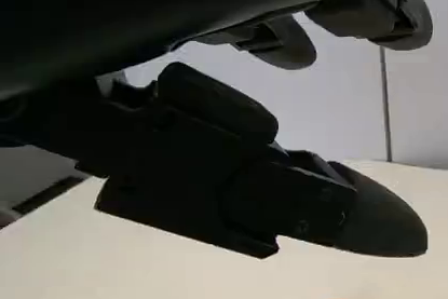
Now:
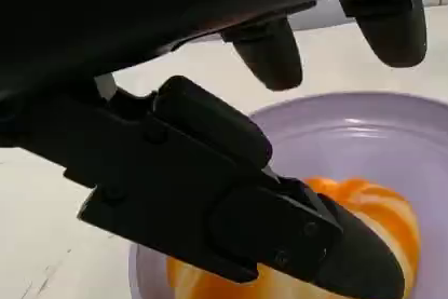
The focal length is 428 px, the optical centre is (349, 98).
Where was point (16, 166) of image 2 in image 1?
[385, 281]
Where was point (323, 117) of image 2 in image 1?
out of view
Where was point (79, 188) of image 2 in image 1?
out of view
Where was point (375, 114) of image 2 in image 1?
out of view
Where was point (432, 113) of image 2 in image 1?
out of view
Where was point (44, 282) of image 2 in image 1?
out of view
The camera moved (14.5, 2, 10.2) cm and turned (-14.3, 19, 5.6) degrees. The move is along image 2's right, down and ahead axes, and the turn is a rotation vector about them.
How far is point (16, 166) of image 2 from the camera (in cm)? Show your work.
In image 1: (385, 281)
Lens distortion: too large to triangulate
Estimated depth ≈ 29.2 cm
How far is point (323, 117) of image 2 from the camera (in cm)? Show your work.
In image 1: out of view, so can't triangulate
Estimated depth ≈ 29.5 cm
